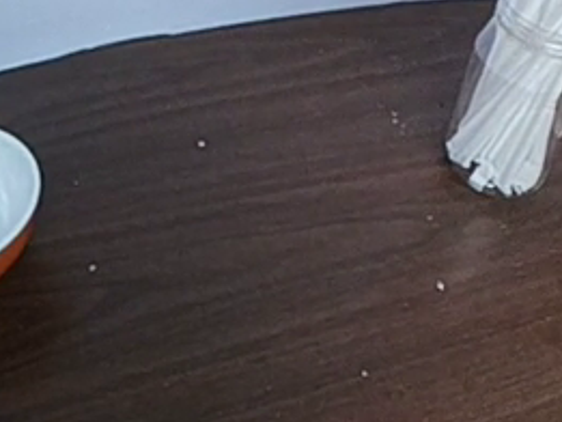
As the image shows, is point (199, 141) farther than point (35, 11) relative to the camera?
No

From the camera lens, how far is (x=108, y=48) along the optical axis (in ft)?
1.79

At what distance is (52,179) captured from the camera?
1.449 feet

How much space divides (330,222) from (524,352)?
5.41 inches

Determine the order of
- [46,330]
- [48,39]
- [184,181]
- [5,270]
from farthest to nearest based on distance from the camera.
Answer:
[48,39], [184,181], [5,270], [46,330]

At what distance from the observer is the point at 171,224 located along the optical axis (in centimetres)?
42.5

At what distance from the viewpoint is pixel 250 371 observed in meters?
0.36

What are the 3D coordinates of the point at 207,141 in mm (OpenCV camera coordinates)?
(-48, -46, 479)

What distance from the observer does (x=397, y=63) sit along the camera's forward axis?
1.864ft

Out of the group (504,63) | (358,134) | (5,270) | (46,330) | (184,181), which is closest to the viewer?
(46,330)

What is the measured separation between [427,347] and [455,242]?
8.3cm

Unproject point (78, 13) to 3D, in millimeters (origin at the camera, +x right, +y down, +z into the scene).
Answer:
(-151, -157, 537)

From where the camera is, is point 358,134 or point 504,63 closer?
point 504,63

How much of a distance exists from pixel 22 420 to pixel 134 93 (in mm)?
263

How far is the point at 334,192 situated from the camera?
0.46 meters

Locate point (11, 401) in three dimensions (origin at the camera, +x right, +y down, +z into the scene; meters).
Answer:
(-0.133, 0.094, 0.333)

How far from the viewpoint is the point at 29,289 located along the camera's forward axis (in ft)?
1.25

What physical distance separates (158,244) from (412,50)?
0.29m

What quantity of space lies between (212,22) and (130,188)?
0.686 ft

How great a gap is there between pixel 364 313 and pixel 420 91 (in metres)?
0.22

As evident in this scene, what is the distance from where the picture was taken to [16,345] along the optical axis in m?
0.35

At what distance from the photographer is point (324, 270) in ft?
1.35

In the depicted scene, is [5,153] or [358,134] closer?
[5,153]
